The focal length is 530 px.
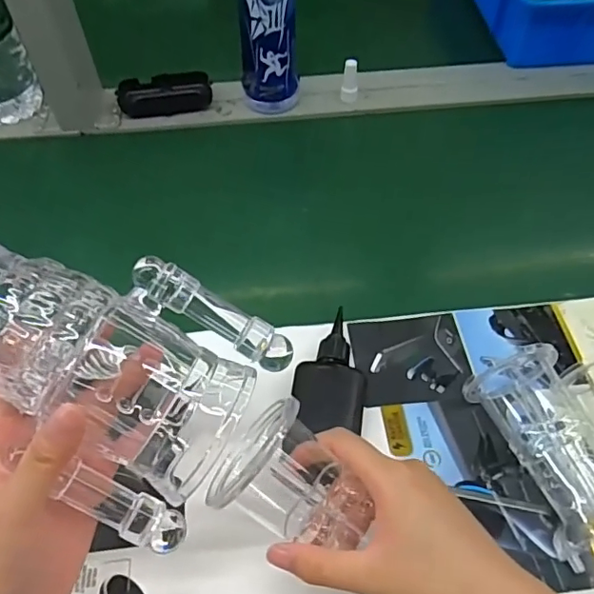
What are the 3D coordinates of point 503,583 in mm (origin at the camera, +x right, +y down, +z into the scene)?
(100, 139, 259)

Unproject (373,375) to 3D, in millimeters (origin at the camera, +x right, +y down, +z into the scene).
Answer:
(63, 64, 435)

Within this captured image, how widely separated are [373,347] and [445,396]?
0.07 m

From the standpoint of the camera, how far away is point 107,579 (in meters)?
0.35

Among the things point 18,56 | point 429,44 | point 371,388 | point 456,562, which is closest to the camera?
point 456,562

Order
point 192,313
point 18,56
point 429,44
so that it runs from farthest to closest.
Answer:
point 429,44 > point 18,56 > point 192,313

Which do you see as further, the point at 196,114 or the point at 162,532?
the point at 196,114

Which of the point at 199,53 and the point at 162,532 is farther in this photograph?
the point at 199,53

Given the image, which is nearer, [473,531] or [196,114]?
[473,531]

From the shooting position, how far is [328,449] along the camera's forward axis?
0.31 metres

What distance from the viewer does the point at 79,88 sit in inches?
23.03

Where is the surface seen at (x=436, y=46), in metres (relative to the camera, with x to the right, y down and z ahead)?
(0.238, -0.427, 0.907)

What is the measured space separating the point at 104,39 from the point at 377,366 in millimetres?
789

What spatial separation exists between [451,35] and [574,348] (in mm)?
658

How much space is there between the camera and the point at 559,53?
26.60 inches

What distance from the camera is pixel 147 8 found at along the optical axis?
2.966 feet

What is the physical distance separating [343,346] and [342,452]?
139 mm

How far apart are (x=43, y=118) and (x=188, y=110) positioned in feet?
0.57

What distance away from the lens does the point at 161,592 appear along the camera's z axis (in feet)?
1.12

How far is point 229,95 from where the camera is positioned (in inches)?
26.09

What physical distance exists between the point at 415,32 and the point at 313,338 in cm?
69.5

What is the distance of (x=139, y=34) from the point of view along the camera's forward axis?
3.028ft

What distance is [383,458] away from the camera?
296 mm
